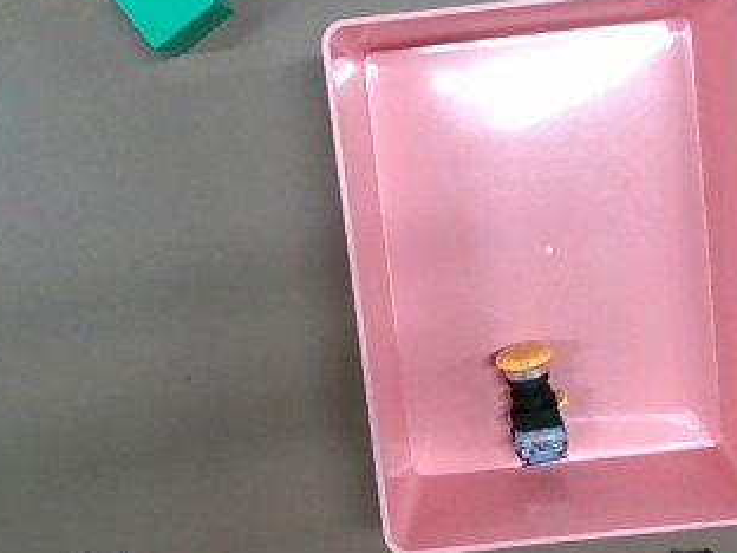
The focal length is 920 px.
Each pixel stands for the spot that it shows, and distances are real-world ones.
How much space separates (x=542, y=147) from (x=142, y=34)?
266 millimetres

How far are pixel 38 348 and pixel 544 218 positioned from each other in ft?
1.209

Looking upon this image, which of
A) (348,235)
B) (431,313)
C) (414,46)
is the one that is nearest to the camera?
(348,235)

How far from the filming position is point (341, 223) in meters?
0.633

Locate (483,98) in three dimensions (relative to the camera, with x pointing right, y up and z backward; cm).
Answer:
(7.7, 12.0, -60.4)

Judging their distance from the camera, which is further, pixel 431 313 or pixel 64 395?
pixel 64 395

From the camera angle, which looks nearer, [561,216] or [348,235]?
[348,235]

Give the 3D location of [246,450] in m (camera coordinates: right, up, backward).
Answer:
(-0.085, -0.123, -0.671)

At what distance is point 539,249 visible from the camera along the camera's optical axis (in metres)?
0.618

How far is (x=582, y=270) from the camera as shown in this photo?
0.617 metres

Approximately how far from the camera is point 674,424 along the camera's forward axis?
2.063ft

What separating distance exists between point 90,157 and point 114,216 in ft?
0.142

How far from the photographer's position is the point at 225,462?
0.674 meters

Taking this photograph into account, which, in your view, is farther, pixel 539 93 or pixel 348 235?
pixel 539 93

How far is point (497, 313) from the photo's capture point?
630mm

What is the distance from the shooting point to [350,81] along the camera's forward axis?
1.853 ft

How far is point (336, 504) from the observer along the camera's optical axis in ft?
2.200

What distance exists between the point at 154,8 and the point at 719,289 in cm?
40.7

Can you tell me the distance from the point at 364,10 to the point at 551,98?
137 mm

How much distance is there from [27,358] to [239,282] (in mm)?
164

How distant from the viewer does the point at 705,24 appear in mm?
546

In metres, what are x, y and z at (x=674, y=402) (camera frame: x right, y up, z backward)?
(0.214, -0.088, -0.626)

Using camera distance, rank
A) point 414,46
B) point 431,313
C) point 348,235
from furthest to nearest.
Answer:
point 431,313 → point 414,46 → point 348,235
